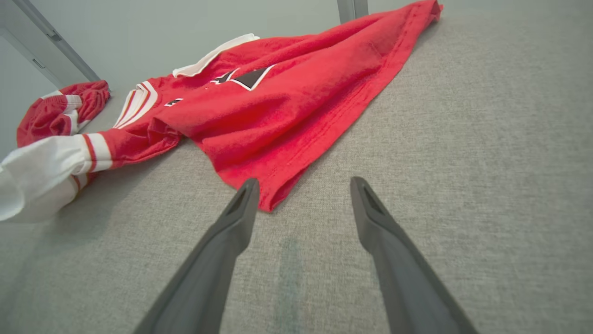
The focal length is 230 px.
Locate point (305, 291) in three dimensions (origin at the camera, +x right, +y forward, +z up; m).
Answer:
(0.005, 0.117, -0.065)

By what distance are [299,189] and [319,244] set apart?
0.039m

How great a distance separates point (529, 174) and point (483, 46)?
14.6 centimetres

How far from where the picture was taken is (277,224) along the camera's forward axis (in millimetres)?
143

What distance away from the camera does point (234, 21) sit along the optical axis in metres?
0.645

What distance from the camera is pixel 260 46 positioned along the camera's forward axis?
0.946 feet

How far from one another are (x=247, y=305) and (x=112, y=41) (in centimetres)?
101.9

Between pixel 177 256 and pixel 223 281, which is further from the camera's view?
pixel 177 256

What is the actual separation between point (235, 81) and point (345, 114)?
0.387ft

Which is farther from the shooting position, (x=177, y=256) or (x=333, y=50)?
(x=333, y=50)

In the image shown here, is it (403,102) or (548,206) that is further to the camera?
(403,102)

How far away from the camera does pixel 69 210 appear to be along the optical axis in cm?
22.4

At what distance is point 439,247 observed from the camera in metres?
0.111

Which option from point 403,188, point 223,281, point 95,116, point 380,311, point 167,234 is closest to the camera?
point 223,281

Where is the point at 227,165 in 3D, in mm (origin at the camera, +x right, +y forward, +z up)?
(-53, 174, 0)

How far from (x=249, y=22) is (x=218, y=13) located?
0.089 metres

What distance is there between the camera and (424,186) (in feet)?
0.432

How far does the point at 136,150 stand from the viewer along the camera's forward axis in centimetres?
20.9

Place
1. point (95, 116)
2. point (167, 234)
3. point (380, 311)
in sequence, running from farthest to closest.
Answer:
1. point (95, 116)
2. point (167, 234)
3. point (380, 311)

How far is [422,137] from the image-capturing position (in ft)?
0.502

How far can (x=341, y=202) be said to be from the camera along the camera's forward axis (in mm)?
140

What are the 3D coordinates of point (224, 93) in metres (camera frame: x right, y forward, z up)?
(-0.068, 0.216, 0.069)

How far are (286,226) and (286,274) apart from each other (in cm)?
2.7
